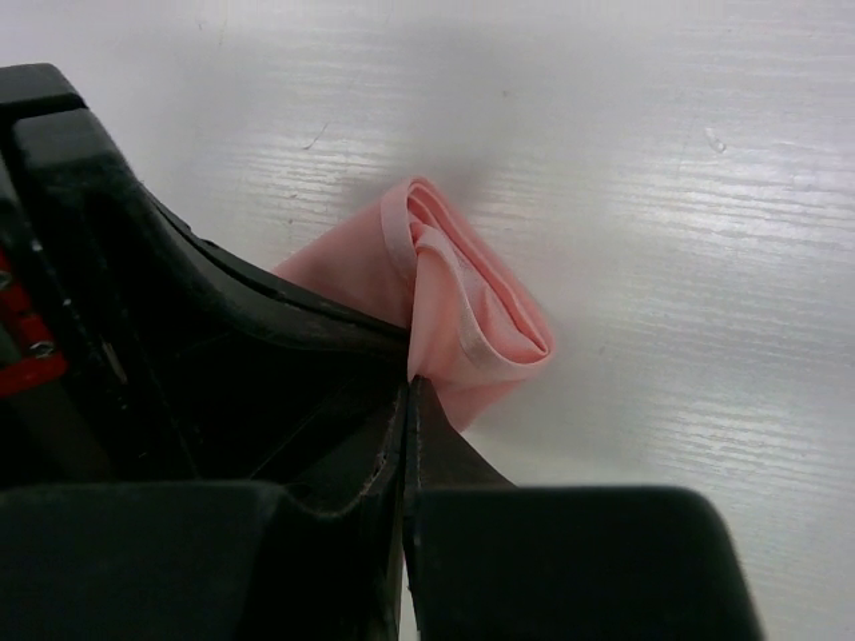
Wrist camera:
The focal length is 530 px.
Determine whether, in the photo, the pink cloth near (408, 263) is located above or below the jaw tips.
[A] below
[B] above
B
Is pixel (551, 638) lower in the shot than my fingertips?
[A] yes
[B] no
A
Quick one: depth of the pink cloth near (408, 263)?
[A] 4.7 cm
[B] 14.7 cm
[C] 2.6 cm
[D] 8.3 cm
B
